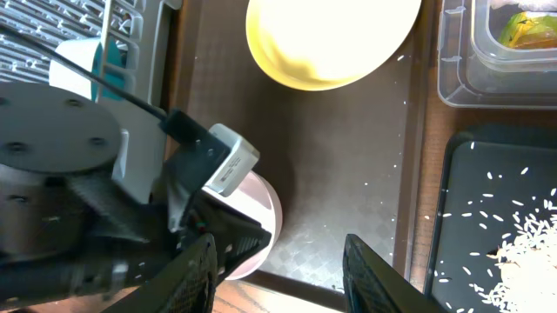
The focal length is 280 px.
Prompt: how far r the fingers from the black tray seen at (x=511, y=149)
Give it in centimetres.
Response: 24.0 centimetres.

